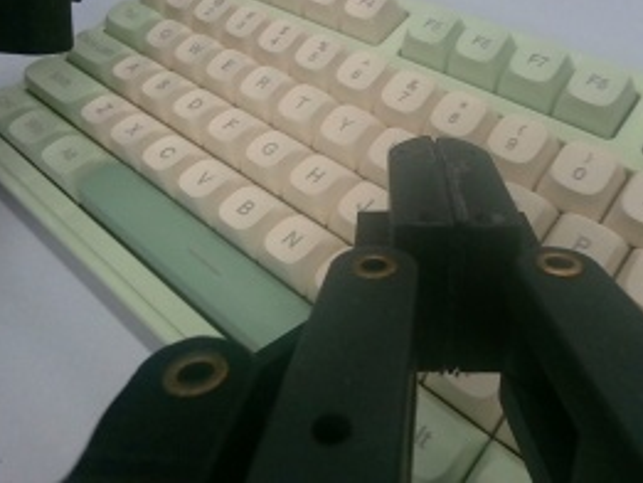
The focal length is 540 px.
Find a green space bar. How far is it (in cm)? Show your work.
Pixel: (235, 292)
Endpoints: (166, 283), (210, 229)
Size in pixels = √((210 − 166)² + (283 − 229)²) = 70 px
True size ≈ 1.8 cm
Depth = focal length × true size ÷ size in pixels = 540 × 1.8 ÷ 70 = 13.9 cm
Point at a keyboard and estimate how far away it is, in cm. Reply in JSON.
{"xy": [188, 141], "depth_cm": 17.8}
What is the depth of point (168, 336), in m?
0.138
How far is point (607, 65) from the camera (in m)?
0.152
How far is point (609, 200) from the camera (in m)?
0.133
